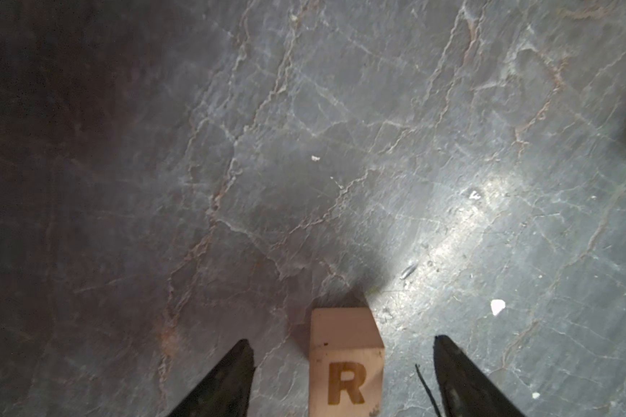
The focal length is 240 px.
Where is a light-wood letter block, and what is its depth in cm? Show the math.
Pixel: (347, 346)
Edges: (309, 363), (383, 364)
Apparent size = sqrt((383 - 309)^2 + (364 - 363)^2) = 74 px
True size: about 3.0 cm
Distance from the camera = focal length * true size / apparent size = 240 * 3.0 / 74 = 9.7 cm
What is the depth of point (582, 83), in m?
0.117
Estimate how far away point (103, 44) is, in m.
0.096
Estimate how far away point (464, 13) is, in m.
0.107
